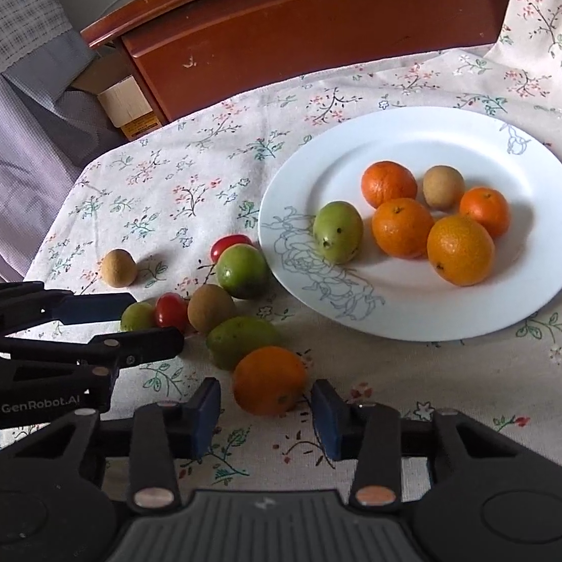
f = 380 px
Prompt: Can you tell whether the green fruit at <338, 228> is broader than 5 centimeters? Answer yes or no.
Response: No.

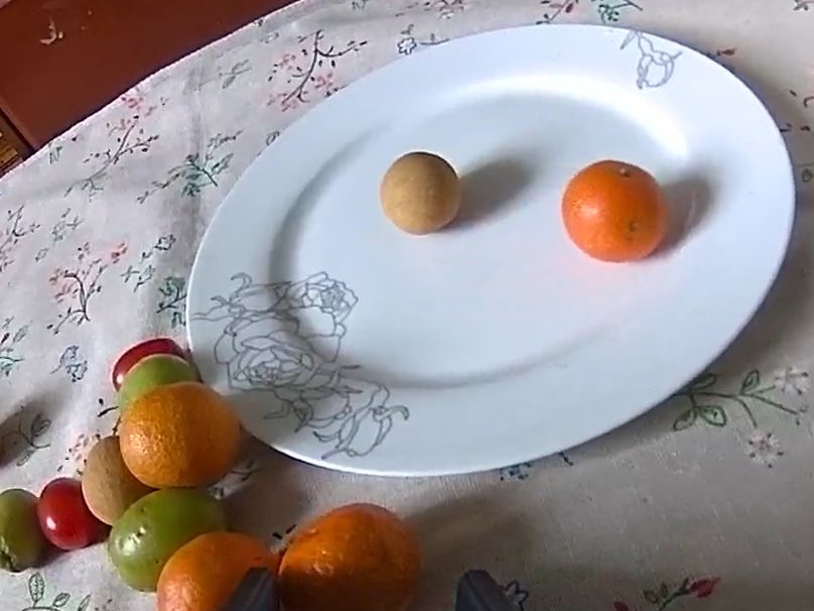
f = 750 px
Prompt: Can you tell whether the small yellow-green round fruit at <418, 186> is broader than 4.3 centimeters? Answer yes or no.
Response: No.

